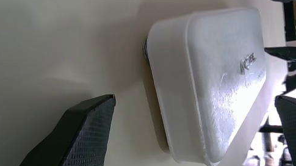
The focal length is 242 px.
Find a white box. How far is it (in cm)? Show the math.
Pixel: (215, 79)
Endpoints: (199, 12), (222, 158)
Size in the image = √((222 − 199)² + (158 − 12)²) = 148 px
Actual size ≈ 7.8 cm
Depth = focal length × actual size ÷ size in the image = 242 × 7.8 ÷ 148 = 12.8 cm
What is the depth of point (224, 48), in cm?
13.8
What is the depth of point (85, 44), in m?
0.099
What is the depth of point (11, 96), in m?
0.076
